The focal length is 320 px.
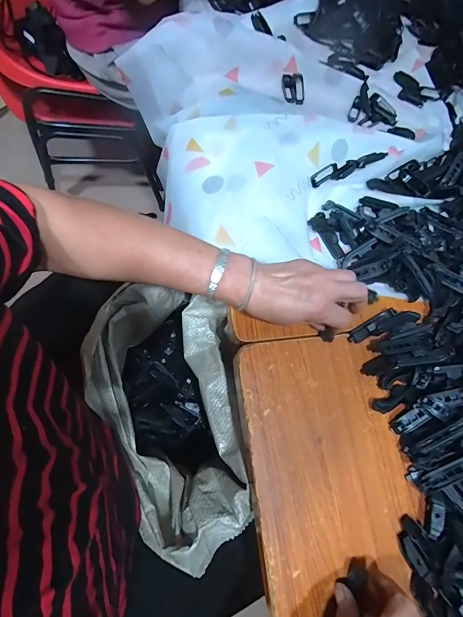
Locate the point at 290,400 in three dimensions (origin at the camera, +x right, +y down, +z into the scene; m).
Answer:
(0.070, 0.110, 0.381)

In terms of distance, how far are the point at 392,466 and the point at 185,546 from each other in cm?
25.4

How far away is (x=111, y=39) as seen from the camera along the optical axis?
60.5 centimetres

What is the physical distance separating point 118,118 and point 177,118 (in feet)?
1.353

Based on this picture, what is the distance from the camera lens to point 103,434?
1.240 ft

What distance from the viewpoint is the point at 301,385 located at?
1.273ft

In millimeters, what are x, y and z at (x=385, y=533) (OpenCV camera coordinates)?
(170, 248, 351)

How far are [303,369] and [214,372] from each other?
0.136 metres

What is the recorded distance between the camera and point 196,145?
475mm

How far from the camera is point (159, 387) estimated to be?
0.578 meters

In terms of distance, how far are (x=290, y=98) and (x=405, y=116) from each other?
208 mm

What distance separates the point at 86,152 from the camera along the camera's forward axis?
856 mm

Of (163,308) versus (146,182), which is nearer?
(163,308)

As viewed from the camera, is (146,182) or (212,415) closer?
(212,415)

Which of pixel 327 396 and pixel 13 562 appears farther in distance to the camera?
pixel 327 396

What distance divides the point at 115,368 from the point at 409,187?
513 mm

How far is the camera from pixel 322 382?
1.289ft

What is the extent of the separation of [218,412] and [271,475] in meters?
0.119

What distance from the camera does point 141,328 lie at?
508 millimetres

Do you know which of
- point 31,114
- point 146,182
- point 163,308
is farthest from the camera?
point 146,182

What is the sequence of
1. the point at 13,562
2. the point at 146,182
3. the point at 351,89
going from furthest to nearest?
the point at 146,182 → the point at 351,89 → the point at 13,562

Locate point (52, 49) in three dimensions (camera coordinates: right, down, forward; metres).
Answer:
(-0.389, -0.562, 0.692)

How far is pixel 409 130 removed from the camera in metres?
0.536
